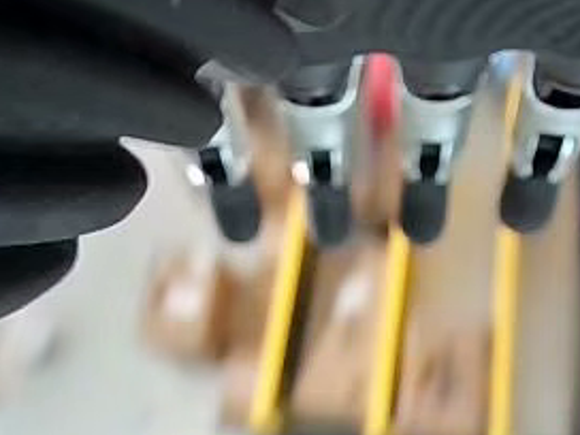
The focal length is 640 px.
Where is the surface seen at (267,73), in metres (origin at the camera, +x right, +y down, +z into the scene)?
(-0.002, -0.017, 0.080)

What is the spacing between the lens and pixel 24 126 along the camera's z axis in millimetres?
64

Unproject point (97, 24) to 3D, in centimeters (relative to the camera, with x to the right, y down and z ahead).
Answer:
(-1.7, -1.7, 6.2)

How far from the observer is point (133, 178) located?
0.095 metres

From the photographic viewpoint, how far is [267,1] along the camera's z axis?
7.0 cm

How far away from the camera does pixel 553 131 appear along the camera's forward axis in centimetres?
14.0

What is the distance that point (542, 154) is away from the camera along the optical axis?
0.487ft

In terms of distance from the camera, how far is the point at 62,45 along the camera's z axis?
0.060m

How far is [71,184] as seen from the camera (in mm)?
87

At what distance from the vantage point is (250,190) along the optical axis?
20.5 cm

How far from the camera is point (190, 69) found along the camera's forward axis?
0.245ft
